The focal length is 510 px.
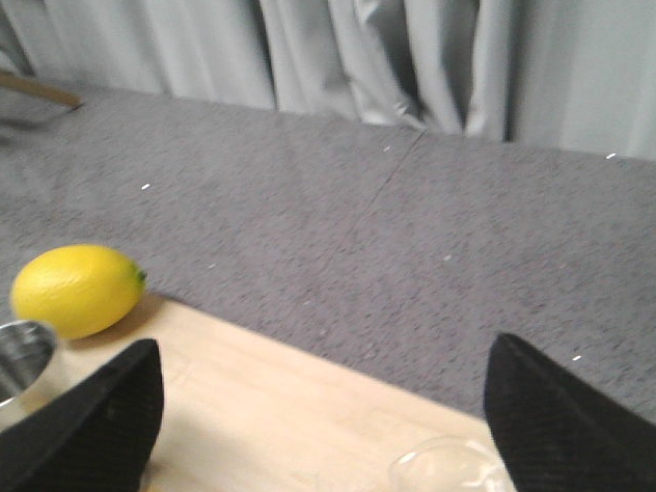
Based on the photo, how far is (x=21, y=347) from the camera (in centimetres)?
23.4

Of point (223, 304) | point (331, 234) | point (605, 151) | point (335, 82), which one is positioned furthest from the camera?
point (335, 82)

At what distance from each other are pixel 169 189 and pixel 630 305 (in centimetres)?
43.8

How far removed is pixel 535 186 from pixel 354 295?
0.20 m

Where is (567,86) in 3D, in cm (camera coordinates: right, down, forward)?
(23.2, -15.5, 49.2)

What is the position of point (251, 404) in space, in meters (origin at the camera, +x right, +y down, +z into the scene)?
(-0.047, 0.097, 0.314)

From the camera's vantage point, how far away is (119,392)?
95 mm

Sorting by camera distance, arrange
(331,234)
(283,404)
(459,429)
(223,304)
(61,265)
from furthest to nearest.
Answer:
1. (331,234)
2. (223,304)
3. (61,265)
4. (283,404)
5. (459,429)

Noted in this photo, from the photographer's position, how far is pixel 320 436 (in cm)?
29.2

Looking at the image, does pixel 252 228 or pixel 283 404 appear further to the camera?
pixel 252 228

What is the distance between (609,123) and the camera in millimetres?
482

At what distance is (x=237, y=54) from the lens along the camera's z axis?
62.7 centimetres

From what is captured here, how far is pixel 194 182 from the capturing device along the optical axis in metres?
0.55

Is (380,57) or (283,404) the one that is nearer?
(283,404)

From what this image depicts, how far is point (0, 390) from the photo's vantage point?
0.23m

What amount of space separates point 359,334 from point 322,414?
7.6 centimetres

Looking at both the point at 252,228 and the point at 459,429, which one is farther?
the point at 252,228

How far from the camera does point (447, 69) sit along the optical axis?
0.50m

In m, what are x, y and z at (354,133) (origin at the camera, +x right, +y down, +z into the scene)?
(0.030, -0.130, 0.582)

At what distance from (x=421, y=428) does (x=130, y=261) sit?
23.0 cm

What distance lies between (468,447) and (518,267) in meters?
0.17

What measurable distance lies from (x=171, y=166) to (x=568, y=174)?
0.42m

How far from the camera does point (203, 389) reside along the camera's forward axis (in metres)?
0.33
